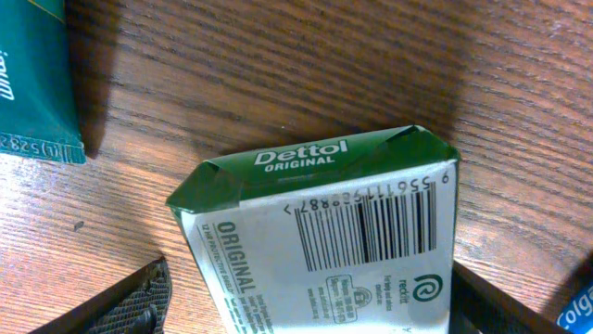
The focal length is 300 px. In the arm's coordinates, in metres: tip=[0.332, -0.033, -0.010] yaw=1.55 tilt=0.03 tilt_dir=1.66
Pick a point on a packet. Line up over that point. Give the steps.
Packet: pixel (316, 219)
Going straight down, the gripper lands at: (293, 272)
Offset right in the image ≈ 0.003 m
Offset up in the image ≈ 0.040 m
Image right, in the arm's axes = (cos(yaw), sin(yaw)) = (cos(1.55), sin(1.55)) = (0.021, 1.000)
Image up, in the arm's axes = (-sin(yaw), cos(yaw)) = (-1.000, 0.021)
Move = offset right · image right + offset up · image up = 0.003 · (0.021, 1.000) + 0.040 · (-1.000, 0.021) = (-0.040, 0.004) m
Target = tip + move = (0.332, -0.033) + (-0.040, 0.004) = (0.292, -0.029) m
Distance to move = √((-0.040)² + 0.004²) = 0.040 m
Lined up before the move (within 0.02 m)? 0.040 ≥ 0.02, so no
